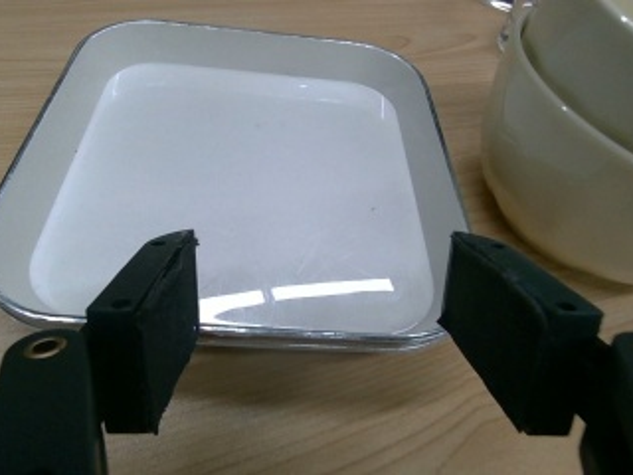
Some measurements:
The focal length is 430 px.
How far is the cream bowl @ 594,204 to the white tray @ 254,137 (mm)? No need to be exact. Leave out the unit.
125
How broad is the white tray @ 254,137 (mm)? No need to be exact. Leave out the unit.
151
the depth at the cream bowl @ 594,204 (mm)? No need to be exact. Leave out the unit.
129
